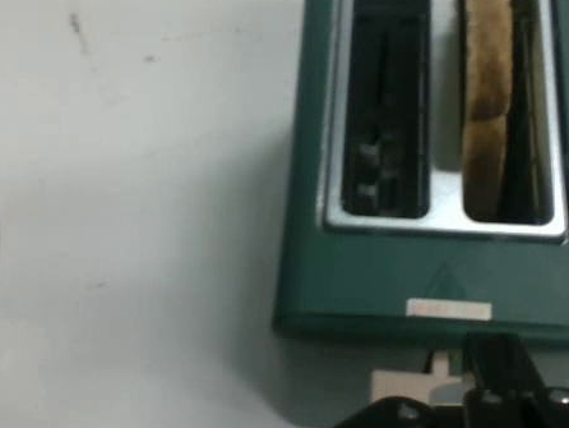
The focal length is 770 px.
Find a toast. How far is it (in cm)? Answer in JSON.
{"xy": [486, 70], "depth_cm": 27.6}
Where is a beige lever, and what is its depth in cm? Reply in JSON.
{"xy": [403, 383], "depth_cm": 28.3}
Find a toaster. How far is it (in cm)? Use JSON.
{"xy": [448, 275], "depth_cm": 28.8}
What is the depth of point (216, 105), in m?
0.516
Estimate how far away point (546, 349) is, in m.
0.285
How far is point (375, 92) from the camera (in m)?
0.428
